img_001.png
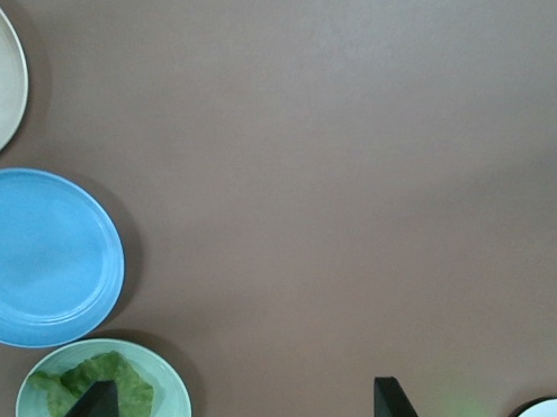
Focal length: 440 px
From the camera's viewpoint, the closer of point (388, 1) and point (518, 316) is point (388, 1).
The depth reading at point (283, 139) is 19.0 in.
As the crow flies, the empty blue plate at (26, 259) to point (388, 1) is 18.9 in.
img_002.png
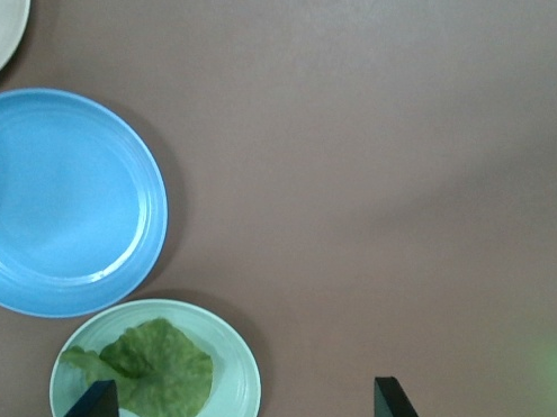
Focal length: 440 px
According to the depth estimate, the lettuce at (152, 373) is 16.4 in from the camera.
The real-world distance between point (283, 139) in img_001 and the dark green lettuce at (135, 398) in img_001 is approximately 13.7 in.
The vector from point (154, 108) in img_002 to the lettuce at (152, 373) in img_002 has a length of 9.9 in.
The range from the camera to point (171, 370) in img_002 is 16.5 in.
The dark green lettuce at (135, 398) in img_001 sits 19.9 in from the camera.
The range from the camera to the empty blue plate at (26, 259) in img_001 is 18.6 in.
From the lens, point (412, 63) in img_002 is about 16.0 in away.
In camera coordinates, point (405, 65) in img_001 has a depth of 18.9 in.
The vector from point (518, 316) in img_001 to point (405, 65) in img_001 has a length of 13.6 in.
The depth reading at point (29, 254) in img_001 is 18.5 in.
